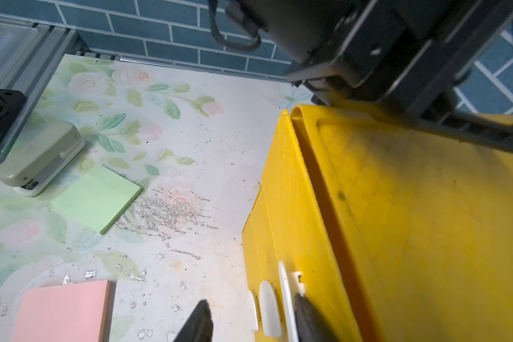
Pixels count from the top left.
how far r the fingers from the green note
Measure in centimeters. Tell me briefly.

Around 29 cm, I'd say.

